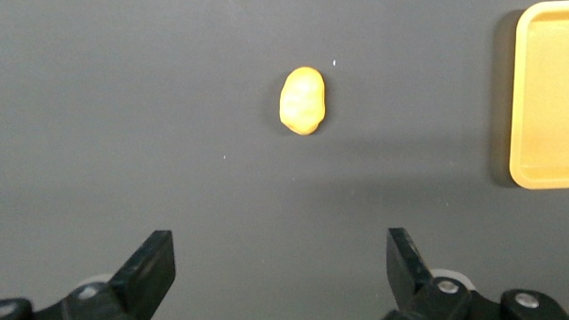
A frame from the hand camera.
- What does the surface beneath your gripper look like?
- A plain, flat grey surface
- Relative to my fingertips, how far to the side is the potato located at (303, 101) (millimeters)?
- 9 mm to the right
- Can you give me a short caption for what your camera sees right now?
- A lumpy yellow object lies on a grey surface near a yellow tray, with two black gripper fingers in the foreground.
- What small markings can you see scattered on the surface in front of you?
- A few tiny white specks
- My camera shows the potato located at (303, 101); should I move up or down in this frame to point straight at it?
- up
